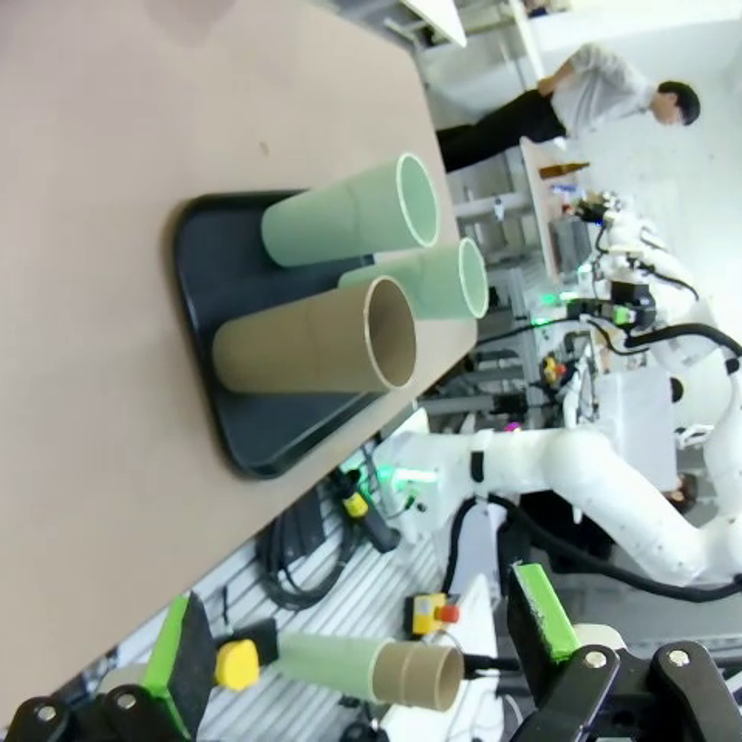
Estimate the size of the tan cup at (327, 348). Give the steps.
Physical span ≈ 16.8 cm
Edges: (218, 375), (413, 327)
Span in the image = sqrt((413 - 218)^2 + (375 - 327)^2) = 201 px
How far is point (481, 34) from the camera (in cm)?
329.0
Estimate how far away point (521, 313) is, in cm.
241.2
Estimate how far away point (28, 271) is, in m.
0.335
